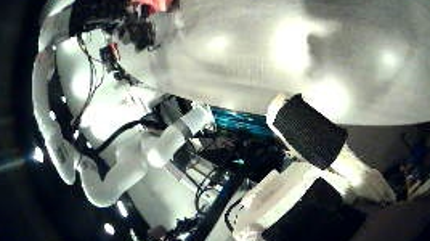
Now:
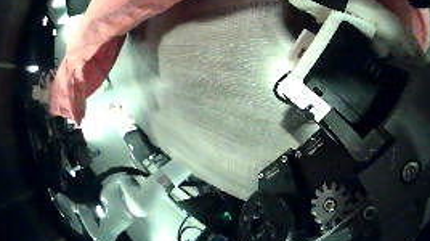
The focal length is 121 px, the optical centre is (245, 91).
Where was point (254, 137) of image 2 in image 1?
[251, 28]
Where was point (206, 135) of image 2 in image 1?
[219, 46]
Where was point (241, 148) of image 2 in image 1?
[244, 42]
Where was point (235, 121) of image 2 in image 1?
[238, 22]
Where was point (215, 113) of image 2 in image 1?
[225, 22]
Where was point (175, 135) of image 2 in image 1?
[194, 65]
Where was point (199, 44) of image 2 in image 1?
out of view
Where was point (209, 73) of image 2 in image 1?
out of view
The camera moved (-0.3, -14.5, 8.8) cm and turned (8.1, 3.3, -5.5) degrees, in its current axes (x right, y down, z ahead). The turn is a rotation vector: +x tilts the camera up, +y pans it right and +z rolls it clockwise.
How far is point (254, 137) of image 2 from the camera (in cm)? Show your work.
In image 1: (251, 28)
Lens distortion: too large to triangulate
Depth by eye ≈ 14.2 cm
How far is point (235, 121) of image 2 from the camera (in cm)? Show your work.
In image 1: (238, 22)
Lens distortion: too large to triangulate
Depth by eye ≈ 14.8 cm
